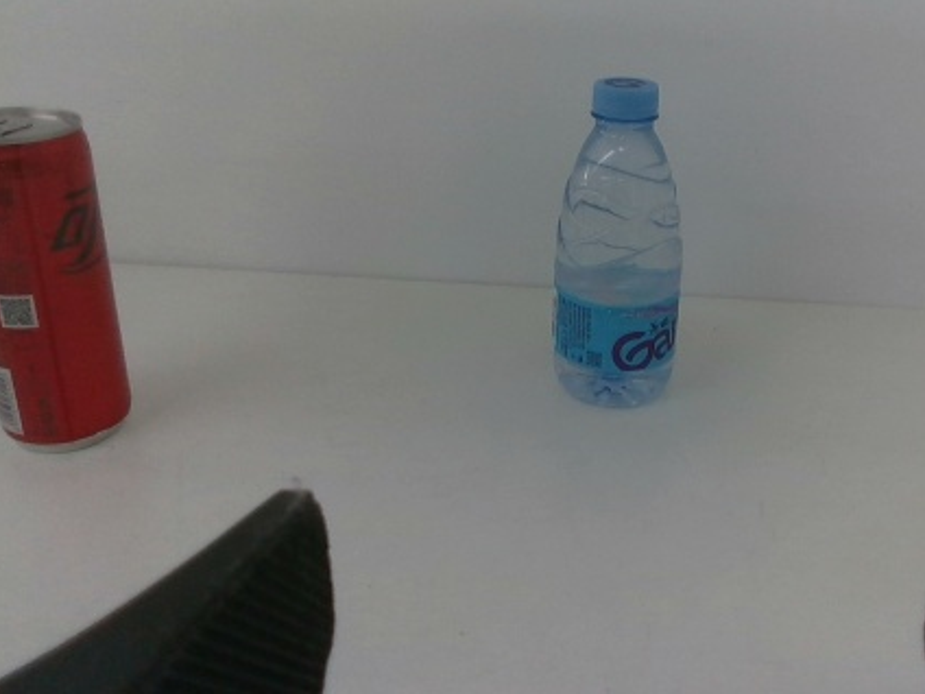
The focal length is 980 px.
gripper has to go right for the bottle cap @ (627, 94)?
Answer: yes
